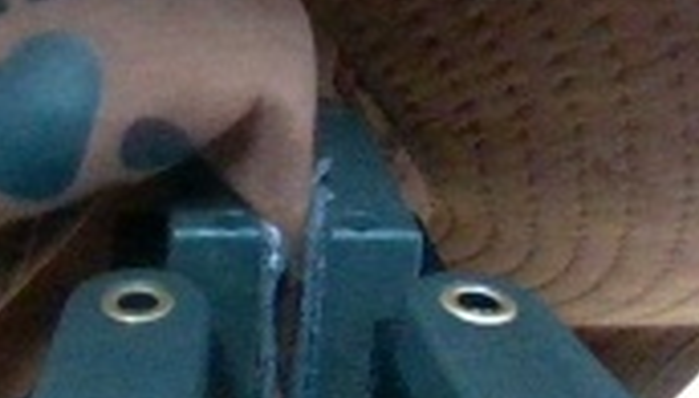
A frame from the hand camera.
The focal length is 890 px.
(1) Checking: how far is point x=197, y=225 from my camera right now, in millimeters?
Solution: 81 millimeters from the camera.
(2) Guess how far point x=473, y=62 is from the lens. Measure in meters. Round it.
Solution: 0.11 meters.
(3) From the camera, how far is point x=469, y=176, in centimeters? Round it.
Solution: Somewhere near 13 centimeters.
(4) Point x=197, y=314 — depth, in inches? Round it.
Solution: Point x=197, y=314 sits about 3 inches away.
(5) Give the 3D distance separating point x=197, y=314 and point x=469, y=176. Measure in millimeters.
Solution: The distance is about 68 millimeters.
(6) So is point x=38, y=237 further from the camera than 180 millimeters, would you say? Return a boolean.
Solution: False
